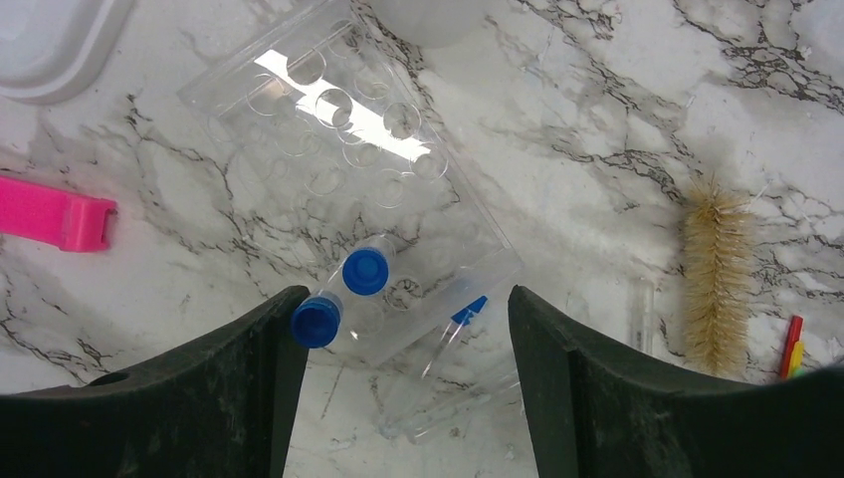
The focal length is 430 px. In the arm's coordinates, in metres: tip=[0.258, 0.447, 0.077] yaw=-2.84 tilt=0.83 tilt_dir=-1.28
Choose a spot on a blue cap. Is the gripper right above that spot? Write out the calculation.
Blue cap: pixel (364, 266)
Where the gripper would land: (412, 276)
Offset right in the picture: about -0.011 m
Offset up in the picture: about 0.014 m
Picture right, in the arm's axes = (cos(yaw), sin(yaw)) = (cos(-2.84), sin(-2.84)) = (-0.955, -0.297)
Picture up, in the arm's axes = (-sin(yaw), cos(yaw)) = (0.297, -0.955)
Move = offset right * picture right + offset up * picture up = -0.011 * (-0.955, -0.297) + 0.014 * (0.297, -0.955) = (0.015, -0.010) m
New position = tip + move = (0.258, 0.447) + (0.015, -0.010) = (0.273, 0.437) m
Distance to move = sqrt(0.015^2 + (-0.010)^2) = 0.018 m
Lined up (within 0.02 m)? 0.018 < 0.02, so yes
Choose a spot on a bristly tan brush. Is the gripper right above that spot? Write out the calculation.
Bristly tan brush: pixel (719, 219)
Where the gripper would land: (412, 276)
Offset right in the picture: about 0.136 m
Offset up in the picture: about 0.026 m
Picture right, in the arm's axes = (cos(yaw), sin(yaw)) = (cos(-2.84), sin(-2.84)) = (-0.955, -0.297)
Picture up, in the arm's axes = (-sin(yaw), cos(yaw)) = (0.297, -0.955)
Move = offset right * picture right + offset up * picture up = 0.136 * (-0.955, -0.297) + 0.026 * (0.297, -0.955) = (-0.122, -0.065) m
New position = tip + move = (0.258, 0.447) + (-0.122, -0.065) = (0.136, 0.382) m
Distance to move = sqrt((-0.122)^2 + (-0.065)^2) = 0.138 m
Lined up (within 0.02 m)? 0.138 >= 0.02, so no
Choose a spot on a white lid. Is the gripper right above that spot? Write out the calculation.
White lid: pixel (57, 32)
Where the gripper would land: (412, 276)
Offset right in the picture: about -0.147 m
Offset up in the picture: about 0.106 m
Picture right, in the arm's axes = (cos(yaw), sin(yaw)) = (cos(-2.84), sin(-2.84)) = (-0.955, -0.297)
Picture up, in the arm's axes = (-sin(yaw), cos(yaw)) = (0.297, -0.955)
Move = offset right * picture right + offset up * picture up = -0.147 * (-0.955, -0.297) + 0.106 * (0.297, -0.955) = (0.172, -0.058) m
New position = tip + move = (0.258, 0.447) + (0.172, -0.058) = (0.430, 0.389) m
Distance to move = sqrt(0.172^2 + (-0.058)^2) = 0.182 m
Lined up (within 0.02 m)? 0.182 >= 0.02, so no
